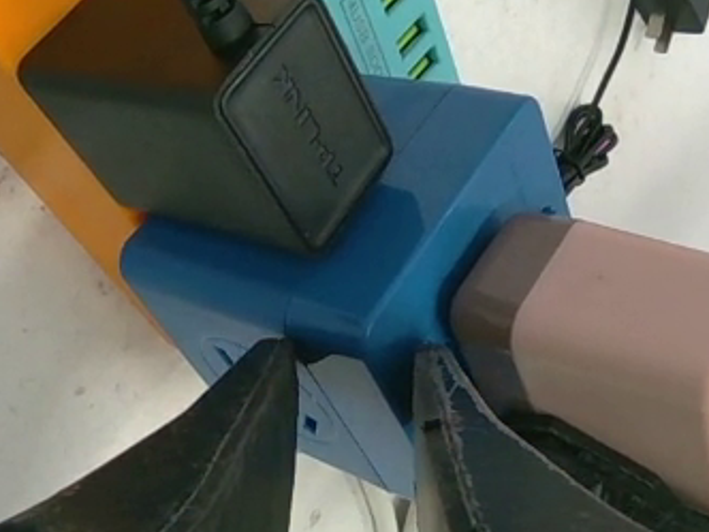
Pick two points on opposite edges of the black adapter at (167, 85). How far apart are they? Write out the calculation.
Actual size ≈ 5.9 cm
Endpoints: (32, 49), (389, 144)
Size in pixels = √((389 − 32)² + (144 − 49)²) = 369 px
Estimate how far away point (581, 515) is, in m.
0.081
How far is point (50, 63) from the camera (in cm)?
14.5
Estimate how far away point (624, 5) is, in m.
0.393
